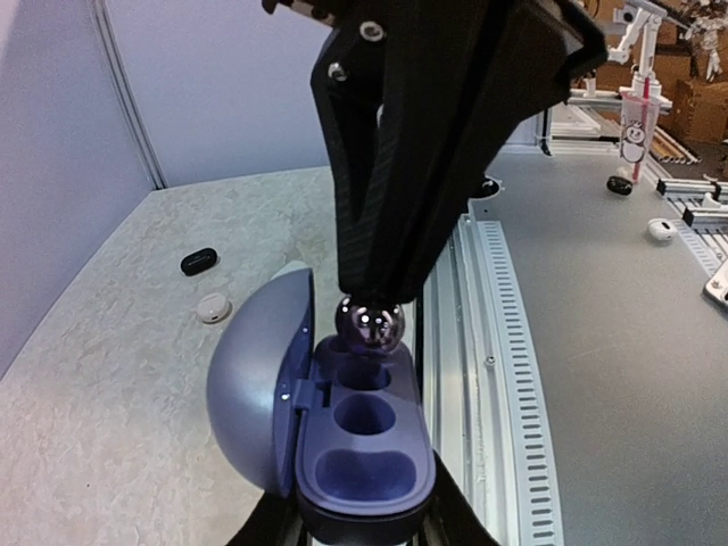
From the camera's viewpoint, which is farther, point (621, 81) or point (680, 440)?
point (621, 81)

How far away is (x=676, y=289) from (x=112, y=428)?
0.782m

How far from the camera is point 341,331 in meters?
0.085

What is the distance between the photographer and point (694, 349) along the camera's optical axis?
1.144 ft

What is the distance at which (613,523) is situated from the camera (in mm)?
240

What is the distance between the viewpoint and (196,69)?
79.6 centimetres

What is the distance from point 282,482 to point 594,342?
0.446m

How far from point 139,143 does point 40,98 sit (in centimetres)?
35.0

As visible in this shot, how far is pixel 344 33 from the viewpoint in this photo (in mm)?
95

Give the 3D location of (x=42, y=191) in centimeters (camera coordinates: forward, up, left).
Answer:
(60.4, 15.7, 65.7)

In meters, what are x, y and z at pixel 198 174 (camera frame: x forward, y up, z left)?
(0.981, 0.255, 0.445)

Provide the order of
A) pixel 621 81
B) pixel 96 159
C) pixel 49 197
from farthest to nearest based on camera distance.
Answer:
1. pixel 621 81
2. pixel 96 159
3. pixel 49 197

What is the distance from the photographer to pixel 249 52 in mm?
765

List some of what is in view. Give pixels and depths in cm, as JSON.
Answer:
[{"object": "striped straw", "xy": [646, 102], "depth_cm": 54.1}]

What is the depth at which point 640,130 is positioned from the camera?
572 mm

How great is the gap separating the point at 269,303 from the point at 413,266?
3.1cm

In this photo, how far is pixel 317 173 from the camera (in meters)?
0.839
